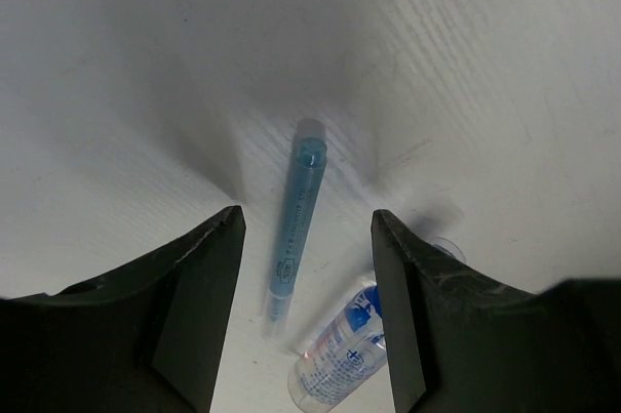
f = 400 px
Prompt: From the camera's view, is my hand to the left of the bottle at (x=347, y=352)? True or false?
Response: true

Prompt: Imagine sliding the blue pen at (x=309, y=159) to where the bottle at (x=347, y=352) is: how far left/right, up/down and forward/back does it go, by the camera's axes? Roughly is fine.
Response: 17 millimeters right / 91 millimeters down / 51 millimeters forward

